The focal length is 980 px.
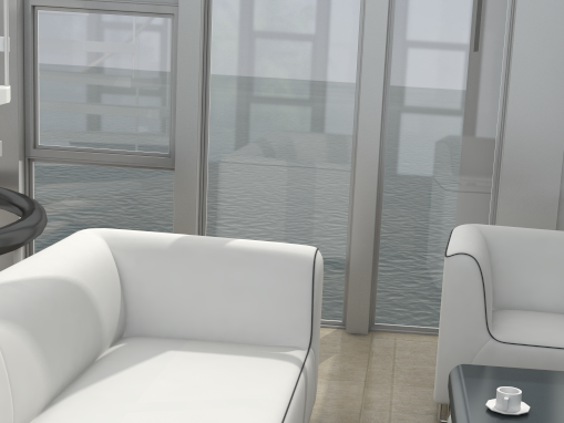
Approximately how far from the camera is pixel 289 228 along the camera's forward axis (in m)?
5.14

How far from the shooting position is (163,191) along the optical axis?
520 cm

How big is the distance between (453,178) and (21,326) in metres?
2.79

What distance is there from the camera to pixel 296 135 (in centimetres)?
506

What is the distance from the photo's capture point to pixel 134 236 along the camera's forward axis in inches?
146

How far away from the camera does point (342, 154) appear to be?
5.04 meters

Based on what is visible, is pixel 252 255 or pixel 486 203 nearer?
pixel 252 255

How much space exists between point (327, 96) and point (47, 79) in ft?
4.72

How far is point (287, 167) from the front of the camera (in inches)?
201

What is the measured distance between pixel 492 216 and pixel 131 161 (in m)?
1.88

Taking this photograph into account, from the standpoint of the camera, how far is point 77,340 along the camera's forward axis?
10.2ft

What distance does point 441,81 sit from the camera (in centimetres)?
492

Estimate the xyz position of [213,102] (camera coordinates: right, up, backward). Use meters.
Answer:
(-0.35, 0.55, -5.09)

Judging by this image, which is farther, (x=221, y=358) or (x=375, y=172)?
(x=375, y=172)

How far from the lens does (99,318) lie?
3.31 metres

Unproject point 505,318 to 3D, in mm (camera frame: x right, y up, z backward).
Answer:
(929, -444, -4007)

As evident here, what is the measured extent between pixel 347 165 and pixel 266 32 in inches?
30.6

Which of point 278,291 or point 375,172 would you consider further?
point 375,172

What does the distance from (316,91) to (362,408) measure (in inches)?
69.0

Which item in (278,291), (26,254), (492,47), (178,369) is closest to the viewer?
(178,369)

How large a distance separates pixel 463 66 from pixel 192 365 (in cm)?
239

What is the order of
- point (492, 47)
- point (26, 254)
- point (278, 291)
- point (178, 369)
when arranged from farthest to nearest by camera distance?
point (26, 254)
point (492, 47)
point (278, 291)
point (178, 369)

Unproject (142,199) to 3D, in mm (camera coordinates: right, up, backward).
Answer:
(-722, 58, -5220)
